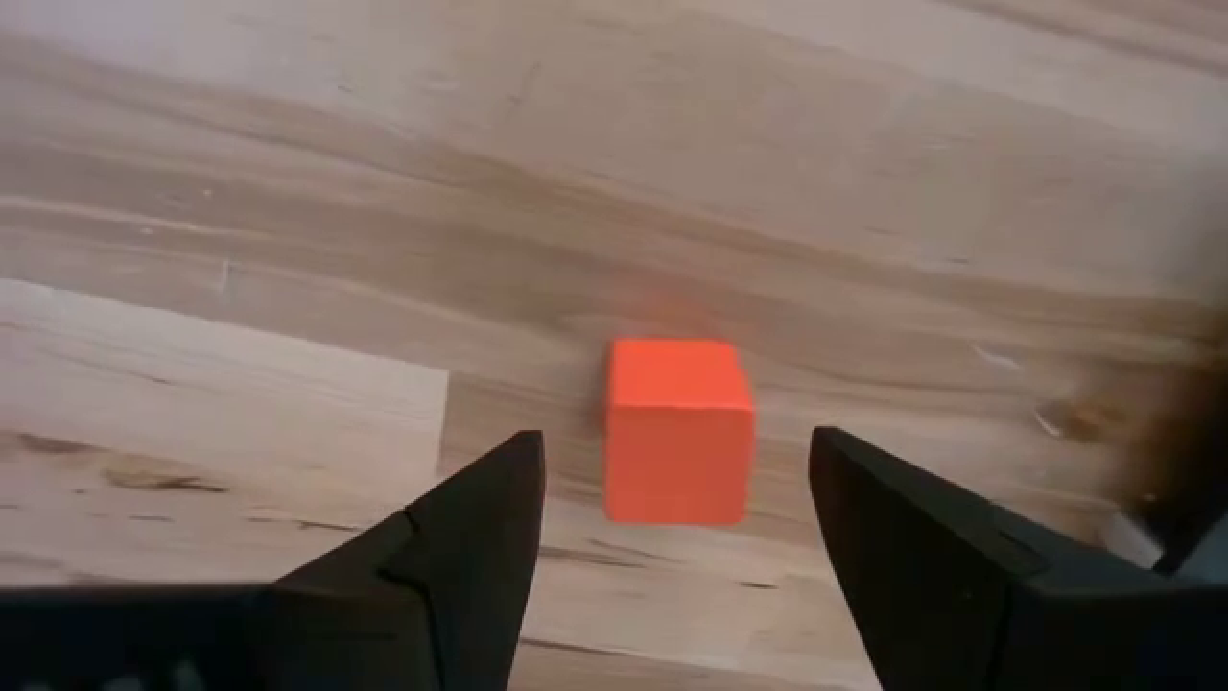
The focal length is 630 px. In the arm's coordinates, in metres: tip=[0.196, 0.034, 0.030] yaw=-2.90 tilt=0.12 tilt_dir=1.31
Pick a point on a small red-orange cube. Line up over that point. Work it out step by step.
Small red-orange cube: pixel (680, 409)
Going straight down, the gripper lands at: (685, 403)
Error right in the image ≈ -0.001 m
Error up in the image ≈ 0.000 m
Image right, in the arm's axes = (cos(yaw), sin(yaw)) = (cos(-2.90), sin(-2.90)) = (-0.971, -0.239)
Image up, in the arm's axes = (-sin(yaw), cos(yaw)) = (0.239, -0.971)
Move = error right × image right + error up × image up = -0.001 × (-0.971, -0.239) + 0.000 × (0.239, -0.971) = (0.001, 0.000) m
Target = tip + move = (0.196, 0.034) + (0.001, 0.000) = (0.197, 0.034) m
Distance to move = √(0.001² + 0.000²) = 0.001 m
Lined up to begin with (within 0.02 m)? 0.001 < 0.02, so yes
